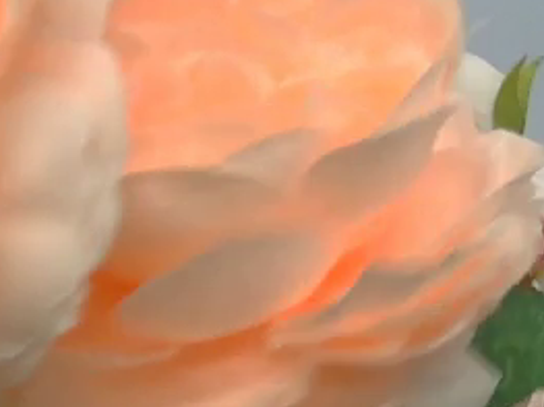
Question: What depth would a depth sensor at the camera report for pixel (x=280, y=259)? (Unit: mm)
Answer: roughly 72 millimetres

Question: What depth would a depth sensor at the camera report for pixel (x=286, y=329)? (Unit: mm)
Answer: roughly 71 millimetres

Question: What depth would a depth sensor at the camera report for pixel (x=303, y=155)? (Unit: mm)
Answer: roughly 71 millimetres

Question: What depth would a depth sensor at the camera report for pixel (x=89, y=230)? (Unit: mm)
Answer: roughly 66 millimetres

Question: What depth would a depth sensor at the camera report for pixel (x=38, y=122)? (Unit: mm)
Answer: roughly 66 millimetres

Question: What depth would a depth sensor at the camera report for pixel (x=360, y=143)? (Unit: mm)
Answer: roughly 74 millimetres

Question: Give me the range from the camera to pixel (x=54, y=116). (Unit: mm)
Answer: roughly 67 millimetres

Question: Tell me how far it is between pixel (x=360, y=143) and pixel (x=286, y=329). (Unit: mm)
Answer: roughly 18 millimetres

